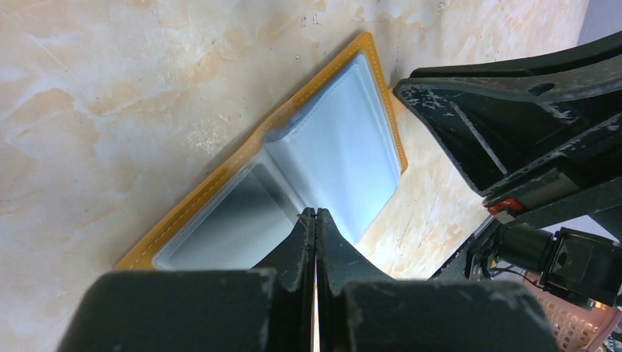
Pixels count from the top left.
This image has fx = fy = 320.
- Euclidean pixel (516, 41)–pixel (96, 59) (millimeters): 368
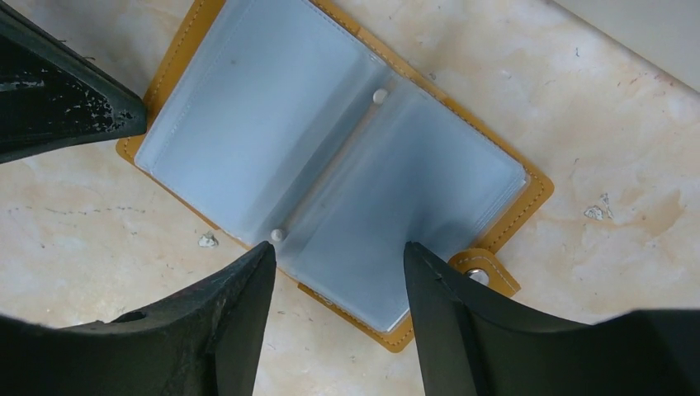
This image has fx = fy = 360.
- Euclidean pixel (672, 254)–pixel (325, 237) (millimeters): 149
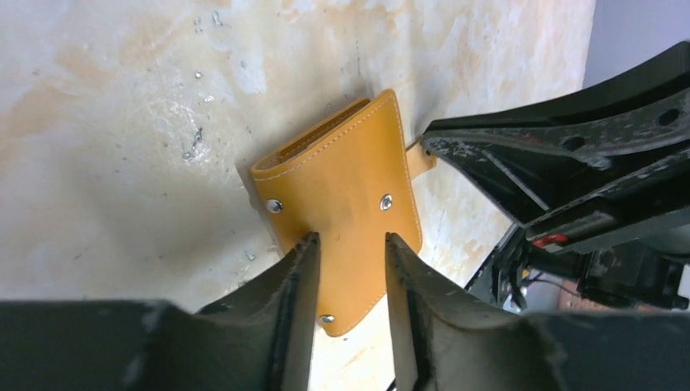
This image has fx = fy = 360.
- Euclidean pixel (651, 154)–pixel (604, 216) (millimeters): 35
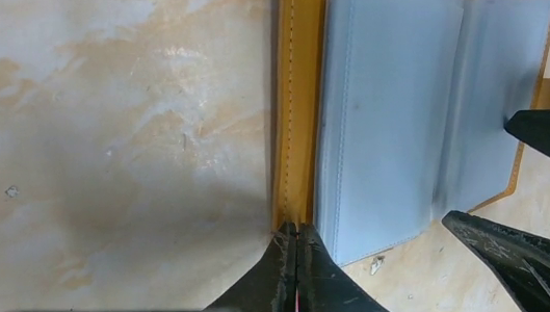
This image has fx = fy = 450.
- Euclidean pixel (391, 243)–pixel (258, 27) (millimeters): 106
